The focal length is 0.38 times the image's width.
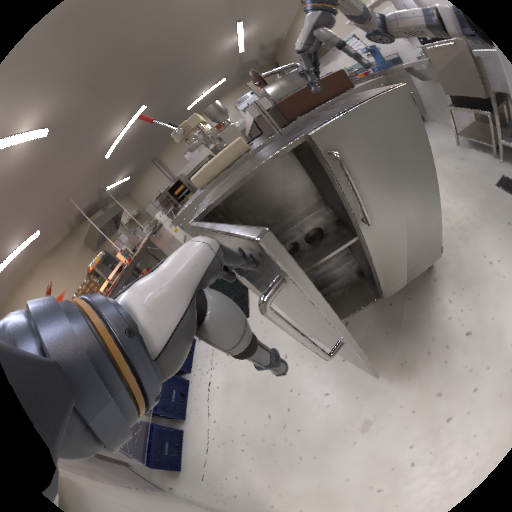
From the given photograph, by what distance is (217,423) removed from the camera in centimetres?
86.6

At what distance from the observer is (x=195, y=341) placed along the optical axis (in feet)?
5.284

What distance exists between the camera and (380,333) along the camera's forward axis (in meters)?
0.722

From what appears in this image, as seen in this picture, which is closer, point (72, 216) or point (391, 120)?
point (391, 120)

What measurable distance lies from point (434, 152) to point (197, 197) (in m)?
2.133

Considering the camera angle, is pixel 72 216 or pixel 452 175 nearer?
pixel 452 175

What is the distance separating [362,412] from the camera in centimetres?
52.3

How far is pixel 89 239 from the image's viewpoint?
11.244 feet

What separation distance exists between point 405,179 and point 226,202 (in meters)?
0.677

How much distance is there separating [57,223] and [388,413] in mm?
4874

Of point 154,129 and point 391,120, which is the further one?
point 154,129

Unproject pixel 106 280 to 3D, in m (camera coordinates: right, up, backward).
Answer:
(-2.283, -0.374, -2.312)

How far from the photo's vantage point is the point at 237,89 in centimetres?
422.0

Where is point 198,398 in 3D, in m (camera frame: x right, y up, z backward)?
(-0.422, -1.045, -1.102)

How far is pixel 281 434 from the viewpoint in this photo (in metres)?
0.643

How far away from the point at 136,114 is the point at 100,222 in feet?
8.568

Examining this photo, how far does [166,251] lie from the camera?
3.771m

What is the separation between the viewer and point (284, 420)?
696 millimetres

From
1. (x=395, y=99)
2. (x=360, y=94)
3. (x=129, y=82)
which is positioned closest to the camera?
(x=395, y=99)

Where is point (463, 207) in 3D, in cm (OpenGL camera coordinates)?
(131.6, 30.8, -67.9)

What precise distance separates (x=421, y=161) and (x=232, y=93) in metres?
6.120

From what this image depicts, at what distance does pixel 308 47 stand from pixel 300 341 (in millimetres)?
484

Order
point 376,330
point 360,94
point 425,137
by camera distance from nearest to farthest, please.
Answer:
point 425,137 → point 360,94 → point 376,330
